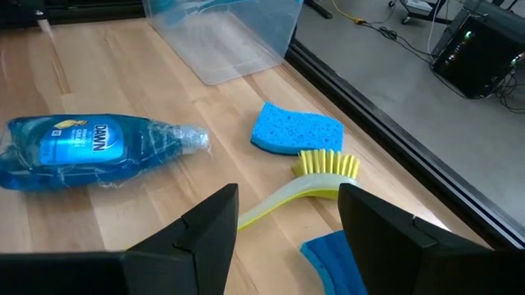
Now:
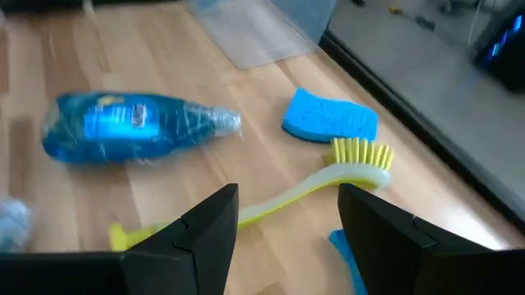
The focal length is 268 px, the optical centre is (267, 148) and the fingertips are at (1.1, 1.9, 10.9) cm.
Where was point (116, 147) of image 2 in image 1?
[76, 171]
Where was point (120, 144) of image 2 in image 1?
[80, 169]
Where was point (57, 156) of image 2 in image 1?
[10, 186]
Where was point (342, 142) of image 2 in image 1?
[309, 154]
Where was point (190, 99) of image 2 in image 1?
[155, 118]
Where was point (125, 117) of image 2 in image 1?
[86, 140]
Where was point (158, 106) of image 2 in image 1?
[122, 127]
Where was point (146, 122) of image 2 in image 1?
[109, 144]
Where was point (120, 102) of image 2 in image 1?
[81, 124]
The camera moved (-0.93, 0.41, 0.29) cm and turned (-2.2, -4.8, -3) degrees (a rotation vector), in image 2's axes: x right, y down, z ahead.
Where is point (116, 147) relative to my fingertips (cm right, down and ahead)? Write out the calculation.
In image 1: (76, 171)
Lens distortion: small
With the camera's turn undone = (76, 171) rotated by (2.2, 4.8, 3) degrees = (108, 151)
Parallax in x = 108 - 116 = -8 px, too small to triangulate
Depth by eye ≈ 22.5 cm
Right of the camera ≈ -12.9 cm
Down from the camera ≈ -0.1 cm
Offset = (right, down, depth) - fingertips = (-12.9, -0.1, 22.5) - (1.1, 1.9, 10.9) = (-14.0, -2.0, 11.6) cm
Would closing now pinch that exact spot? no
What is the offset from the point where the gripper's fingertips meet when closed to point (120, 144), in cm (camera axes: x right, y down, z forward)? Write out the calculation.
In image 1: (80, 169)
Lens distortion: small
With the camera's turn undone = (80, 169) rotated by (2.2, 4.8, 3) degrees = (111, 149)
Parallax in x = 111 - 120 = -9 px, too small to triangulate
Depth by eye ≈ 22.6 cm
Right of the camera ≈ -12.6 cm
Down from the camera ≈ -0.3 cm
Offset = (right, down, depth) - fingertips = (-12.6, -0.3, 22.6) - (1.1, 1.9, 10.9) = (-13.7, -2.2, 11.7) cm
Would closing now pinch that exact spot? no
